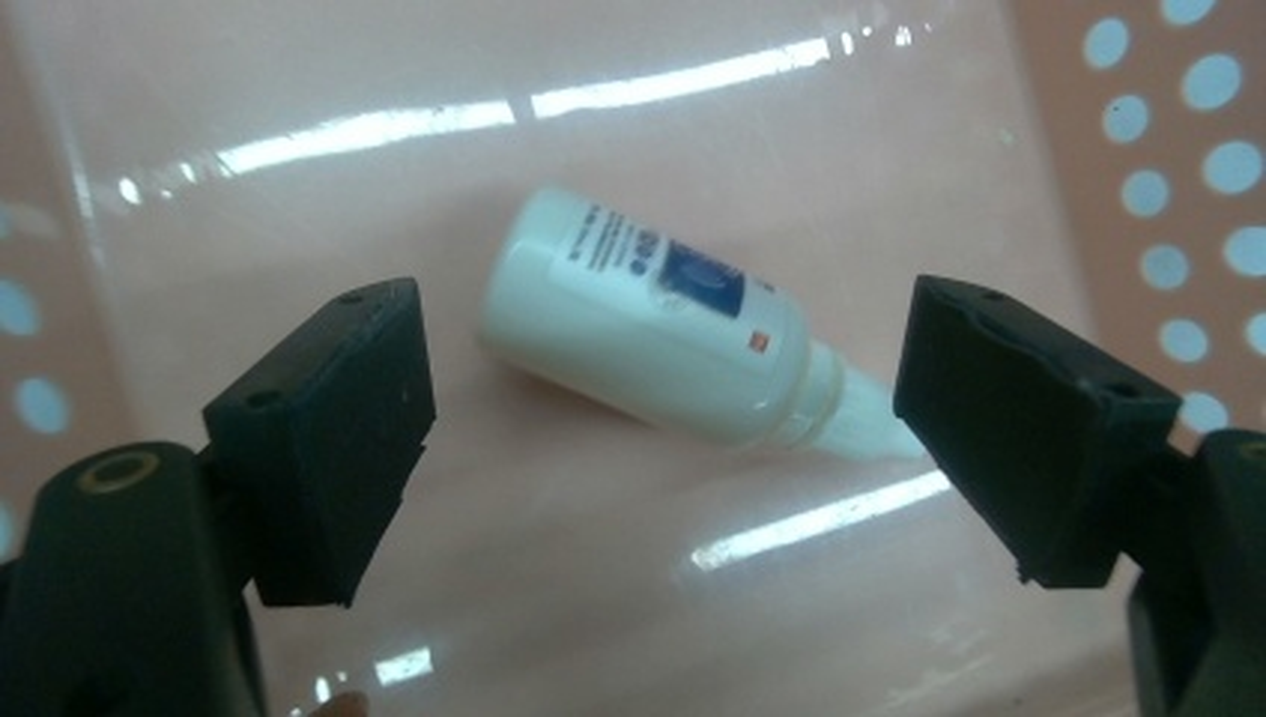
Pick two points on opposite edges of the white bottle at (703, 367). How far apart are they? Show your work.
Actual size ≈ 2.7 cm
Endpoints: (676, 428), (746, 276)
Size in pixels = √((746 - 676)² + (428 - 276)²) = 167 px
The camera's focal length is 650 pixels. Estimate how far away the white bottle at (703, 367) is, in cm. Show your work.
Distance = focal length × actual size / size in pixels = 650 × 2.7 / 167 = 10.5 cm
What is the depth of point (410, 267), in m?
0.12
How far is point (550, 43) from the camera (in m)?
0.13
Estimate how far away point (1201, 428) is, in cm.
12.8
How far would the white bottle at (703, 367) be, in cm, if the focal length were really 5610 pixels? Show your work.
Distance = focal length × actual size / size in pixels = 5610 × 2.7 / 167 = 90.7 cm
